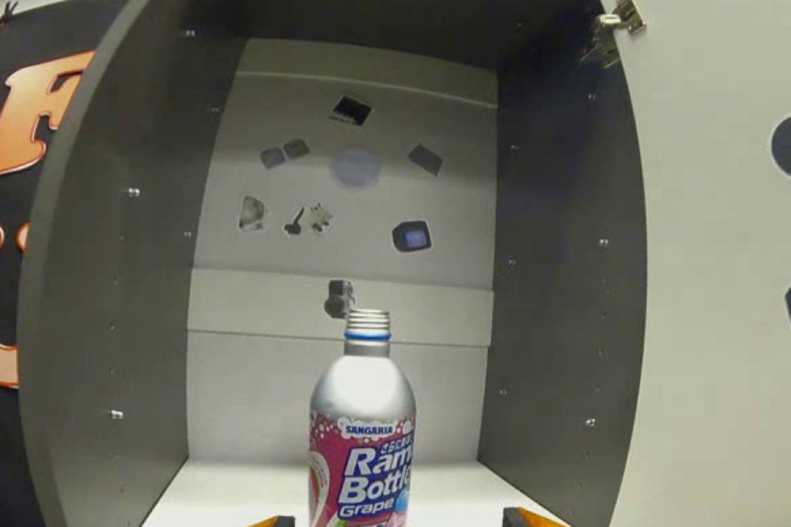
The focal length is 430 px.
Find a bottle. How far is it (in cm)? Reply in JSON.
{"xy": [363, 470], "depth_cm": 22.8}
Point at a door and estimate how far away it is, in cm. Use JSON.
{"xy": [753, 401], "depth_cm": 15.9}
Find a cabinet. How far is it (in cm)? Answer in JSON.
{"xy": [114, 280], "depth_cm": 23.9}
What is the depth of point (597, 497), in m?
0.28
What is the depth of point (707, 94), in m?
0.18
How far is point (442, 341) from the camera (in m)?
0.49
